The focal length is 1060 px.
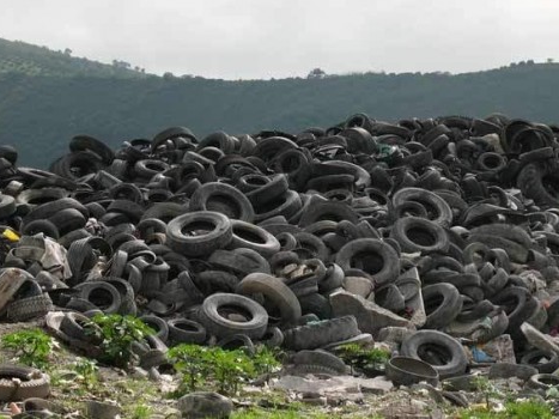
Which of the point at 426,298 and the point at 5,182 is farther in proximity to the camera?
the point at 5,182

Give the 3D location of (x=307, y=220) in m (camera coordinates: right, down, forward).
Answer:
(0.55, 0.23, 21.25)

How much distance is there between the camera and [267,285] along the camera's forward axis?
16296 millimetres

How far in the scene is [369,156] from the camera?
88.9 ft

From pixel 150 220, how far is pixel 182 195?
8.81ft

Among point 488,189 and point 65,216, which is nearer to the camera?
point 65,216

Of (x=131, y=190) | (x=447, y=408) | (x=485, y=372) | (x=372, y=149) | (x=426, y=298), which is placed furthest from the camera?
(x=372, y=149)

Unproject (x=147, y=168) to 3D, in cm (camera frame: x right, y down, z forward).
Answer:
(-328, -103, 2639)

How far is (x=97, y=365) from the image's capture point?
12.5 m

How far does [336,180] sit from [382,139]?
5.68m

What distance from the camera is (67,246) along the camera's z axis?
62.5ft

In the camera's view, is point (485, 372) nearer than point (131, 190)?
Yes

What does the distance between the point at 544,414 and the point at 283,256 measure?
762cm

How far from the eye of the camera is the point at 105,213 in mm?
21639

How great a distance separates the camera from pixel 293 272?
57.2 feet

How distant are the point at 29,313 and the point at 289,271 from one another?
4.54 metres

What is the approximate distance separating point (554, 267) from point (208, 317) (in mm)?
8090

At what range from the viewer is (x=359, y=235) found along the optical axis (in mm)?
19586

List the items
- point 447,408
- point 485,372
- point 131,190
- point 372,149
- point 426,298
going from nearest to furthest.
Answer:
point 447,408 → point 485,372 → point 426,298 → point 131,190 → point 372,149

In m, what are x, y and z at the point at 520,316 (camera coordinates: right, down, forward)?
(3.92, 1.75, 17.33)

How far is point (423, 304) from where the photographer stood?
17.5 m

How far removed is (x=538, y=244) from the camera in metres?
21.6

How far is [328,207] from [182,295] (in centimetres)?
518
